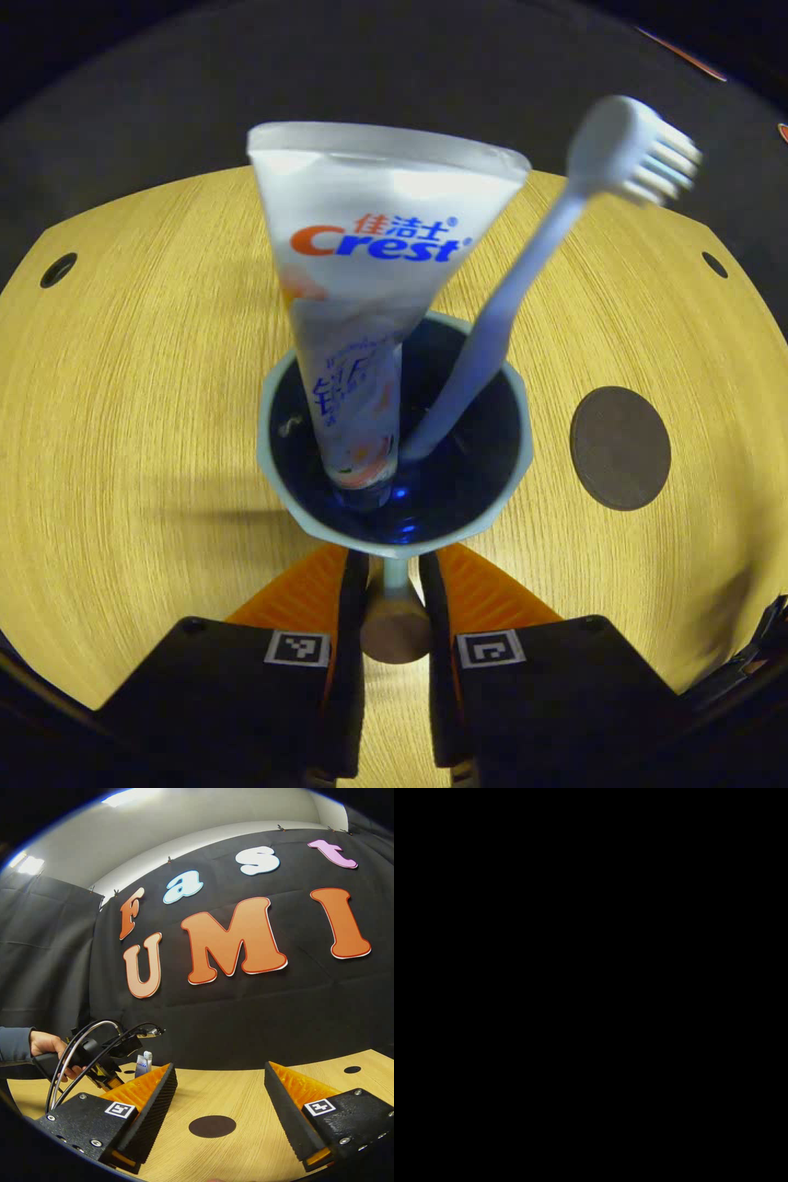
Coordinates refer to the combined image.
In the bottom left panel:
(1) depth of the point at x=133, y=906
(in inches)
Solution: 37.7 inches
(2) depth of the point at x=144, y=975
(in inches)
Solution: 33.9 inches
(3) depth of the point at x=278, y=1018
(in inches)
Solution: 19.4 inches
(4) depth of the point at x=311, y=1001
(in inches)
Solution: 17.2 inches
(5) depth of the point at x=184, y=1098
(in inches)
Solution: 13.9 inches
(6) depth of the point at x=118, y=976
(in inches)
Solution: 38.6 inches
